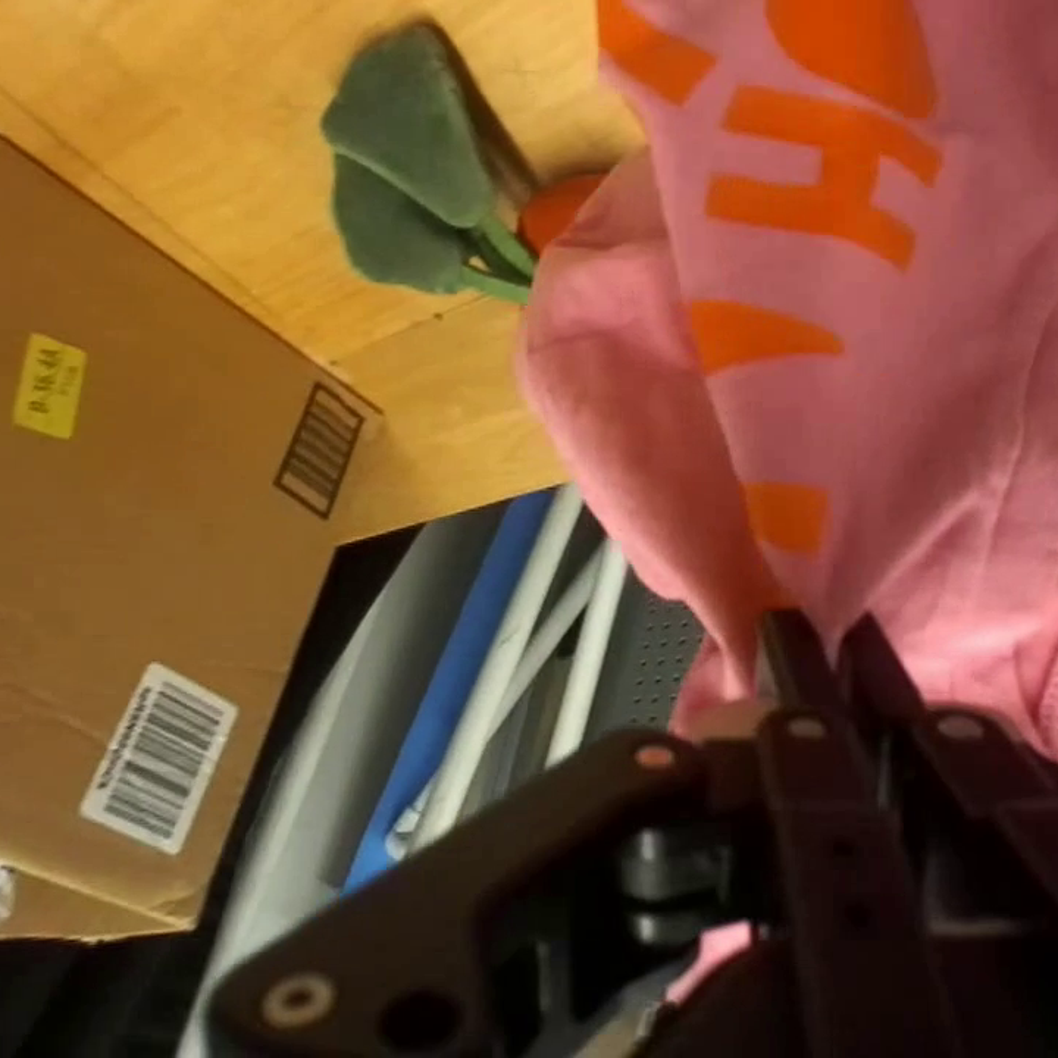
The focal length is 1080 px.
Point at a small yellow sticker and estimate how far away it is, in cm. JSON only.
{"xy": [56, 362], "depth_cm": 51.3}
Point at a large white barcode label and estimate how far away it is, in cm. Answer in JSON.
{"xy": [147, 788], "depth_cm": 49.9}
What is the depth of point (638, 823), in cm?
11.4
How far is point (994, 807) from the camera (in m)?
0.108
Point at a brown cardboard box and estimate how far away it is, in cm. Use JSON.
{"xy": [11, 526], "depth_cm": 47.4}
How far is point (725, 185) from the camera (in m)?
0.176
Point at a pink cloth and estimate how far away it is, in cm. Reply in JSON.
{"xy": [911, 391], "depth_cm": 17.3}
